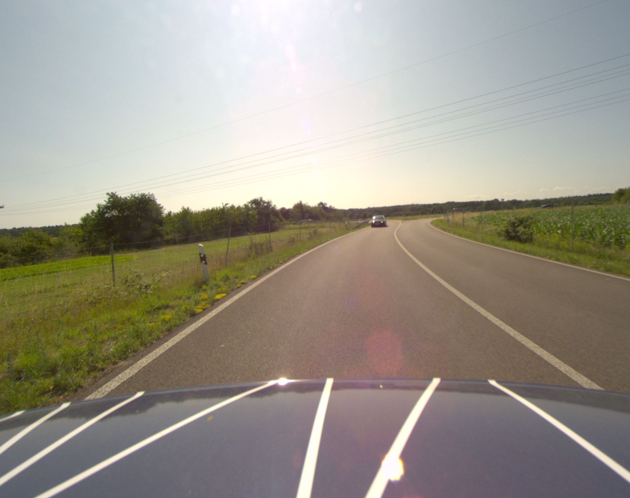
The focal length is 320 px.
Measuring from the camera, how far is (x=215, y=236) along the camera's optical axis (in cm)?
5422

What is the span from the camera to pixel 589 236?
1439cm

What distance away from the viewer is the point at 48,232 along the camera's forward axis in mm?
32328

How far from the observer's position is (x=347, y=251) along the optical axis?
1472cm

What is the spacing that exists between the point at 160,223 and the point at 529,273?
42.3 metres

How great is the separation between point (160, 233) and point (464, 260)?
130 ft

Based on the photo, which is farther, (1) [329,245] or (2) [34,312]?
(1) [329,245]

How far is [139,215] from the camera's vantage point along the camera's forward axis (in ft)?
132

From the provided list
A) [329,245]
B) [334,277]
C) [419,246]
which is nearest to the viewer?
[334,277]

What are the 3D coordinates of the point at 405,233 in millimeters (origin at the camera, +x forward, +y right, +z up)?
(25060, 7325, 1252)

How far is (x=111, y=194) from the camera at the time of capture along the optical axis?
4009 cm

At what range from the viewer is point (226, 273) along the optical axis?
10512 millimetres

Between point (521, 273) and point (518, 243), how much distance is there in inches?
295

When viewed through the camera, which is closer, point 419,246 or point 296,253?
point 296,253

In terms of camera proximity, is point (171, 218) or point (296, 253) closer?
point (296, 253)

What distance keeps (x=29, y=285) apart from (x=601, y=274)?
79.6 ft

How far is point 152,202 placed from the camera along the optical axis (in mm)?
41427

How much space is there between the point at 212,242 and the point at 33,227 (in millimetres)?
18461

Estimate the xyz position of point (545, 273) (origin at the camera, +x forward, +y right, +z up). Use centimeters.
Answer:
(856, 642, -68)

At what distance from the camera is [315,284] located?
7.93m

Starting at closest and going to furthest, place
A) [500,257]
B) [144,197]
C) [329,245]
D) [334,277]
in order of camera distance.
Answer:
[334,277]
[500,257]
[329,245]
[144,197]

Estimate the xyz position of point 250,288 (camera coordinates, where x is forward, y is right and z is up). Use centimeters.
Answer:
(779, -153, -91)

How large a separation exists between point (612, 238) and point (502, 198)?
54512mm
